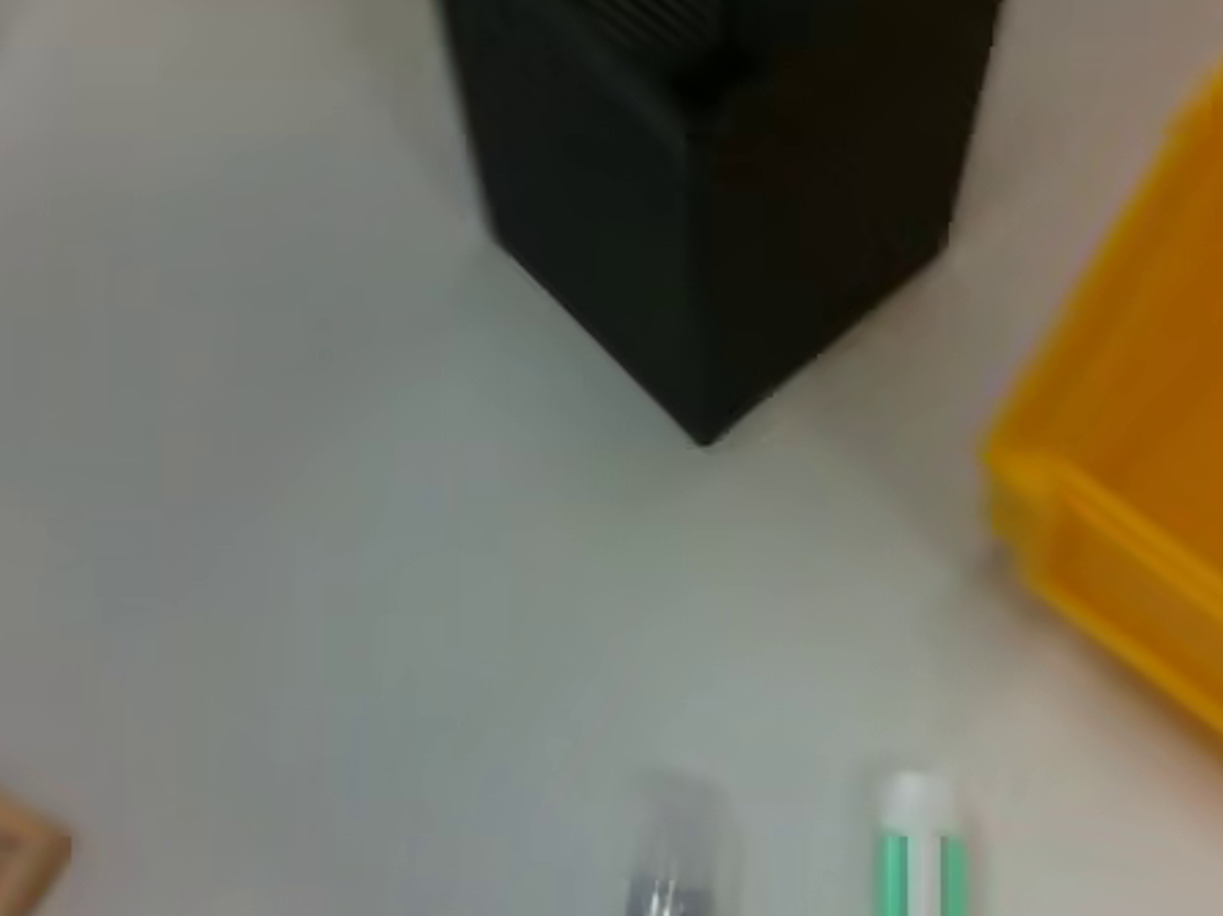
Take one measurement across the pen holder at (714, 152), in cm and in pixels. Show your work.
True span: about 9.6 cm
Opposite edges: (483, 202), (955, 202)
Apparent span = 955 - 483 = 472 px
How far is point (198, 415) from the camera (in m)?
0.351
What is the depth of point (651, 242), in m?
0.293
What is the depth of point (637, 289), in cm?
31.4
